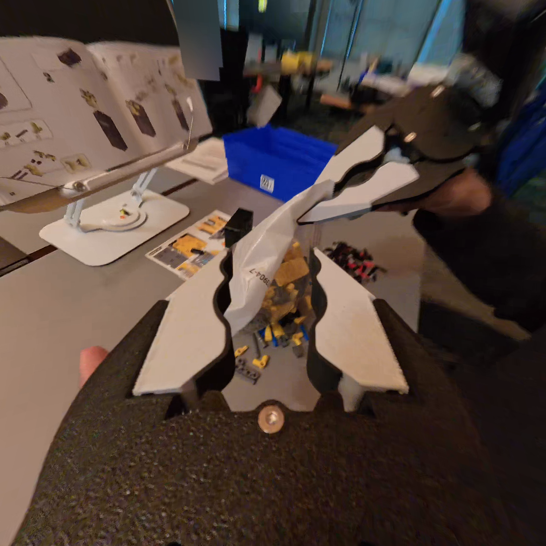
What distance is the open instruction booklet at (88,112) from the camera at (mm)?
around 279 mm
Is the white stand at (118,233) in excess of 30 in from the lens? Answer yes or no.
no
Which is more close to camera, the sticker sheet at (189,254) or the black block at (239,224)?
the black block
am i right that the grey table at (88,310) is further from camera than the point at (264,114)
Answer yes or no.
no
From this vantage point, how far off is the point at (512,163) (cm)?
around 156.5 cm
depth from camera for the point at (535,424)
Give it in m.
around 0.215 m
